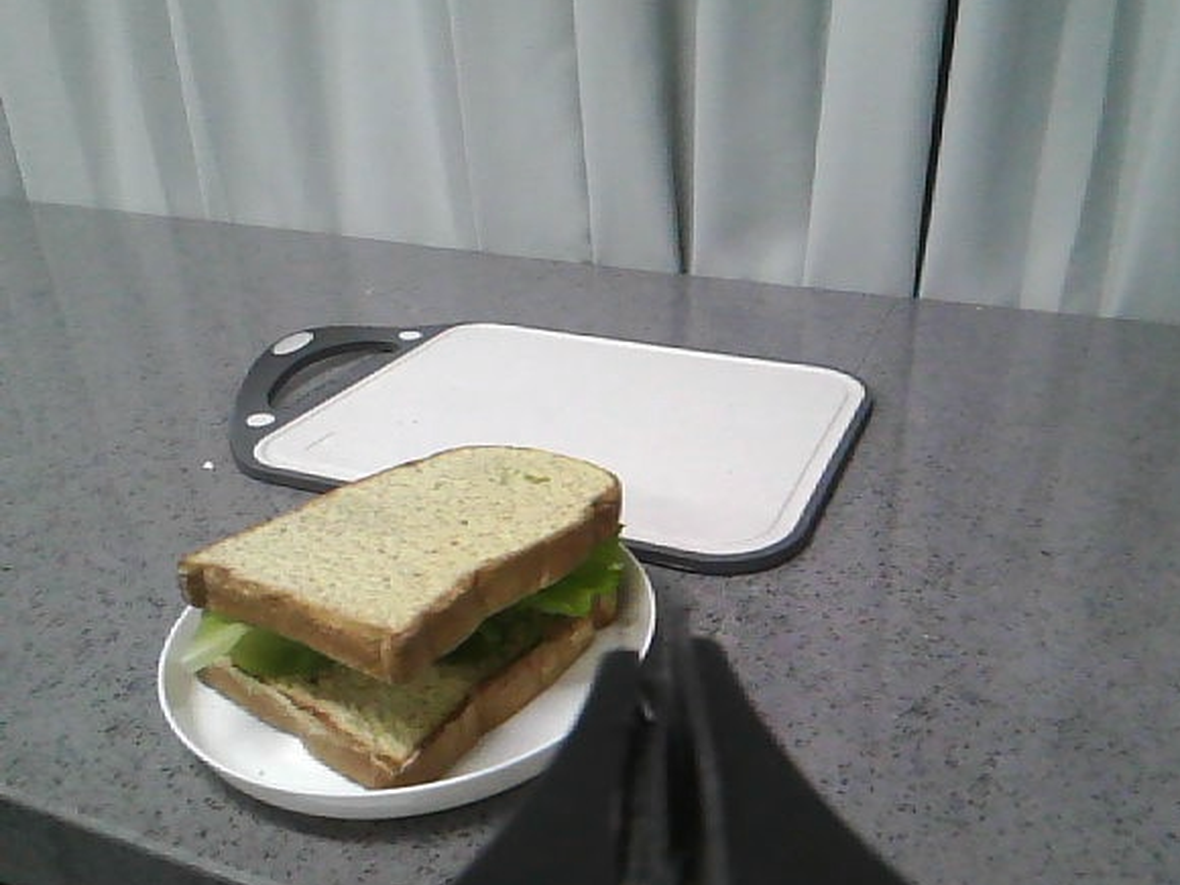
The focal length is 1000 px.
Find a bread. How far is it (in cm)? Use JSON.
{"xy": [387, 568], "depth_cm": 33.6}
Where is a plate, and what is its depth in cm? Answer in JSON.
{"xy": [265, 761], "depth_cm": 34.7}
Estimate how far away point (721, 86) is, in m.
0.778
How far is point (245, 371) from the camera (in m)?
0.675
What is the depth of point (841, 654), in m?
0.399
